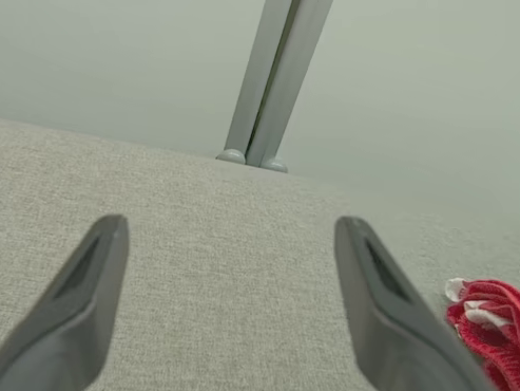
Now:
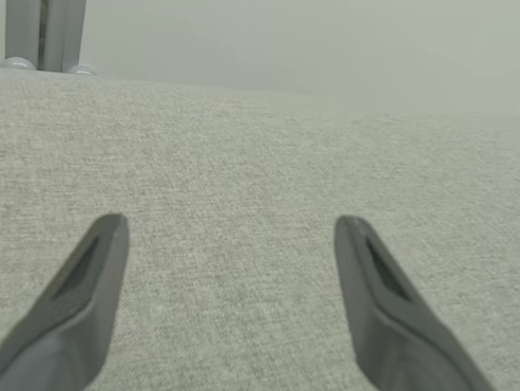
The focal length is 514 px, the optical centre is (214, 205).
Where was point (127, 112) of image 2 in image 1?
[345, 210]
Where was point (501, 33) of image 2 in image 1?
out of view
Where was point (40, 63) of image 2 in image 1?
[246, 153]
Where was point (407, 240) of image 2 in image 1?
out of view
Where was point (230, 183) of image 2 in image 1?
[416, 266]
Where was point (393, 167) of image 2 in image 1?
out of view
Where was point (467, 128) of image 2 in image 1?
out of view
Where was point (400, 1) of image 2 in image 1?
out of view
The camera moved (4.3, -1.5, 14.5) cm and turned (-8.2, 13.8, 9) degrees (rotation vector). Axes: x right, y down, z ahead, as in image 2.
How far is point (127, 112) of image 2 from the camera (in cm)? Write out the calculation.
In image 1: (345, 210)
Lens distortion: small
Without the rotation = (345, 210) rotated by (8.2, -13.8, -9) degrees = (213, 126)
Shift in x = 213 - 127 = 86 px
Pixels from centre = 213 - 214 = -1 px
Depth = (focal length * move right - pixels from centre * move ahead) / shift = (514 * 4.3 - (-1) * 14.5) / 86 = (2210.2 - (-14.5)) / 86 = 2224.7 / 86 = 25.9 cm
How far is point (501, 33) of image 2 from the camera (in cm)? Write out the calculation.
In image 1: out of view, so can't triangulate
Estimated depth ≈ 80.2 cm
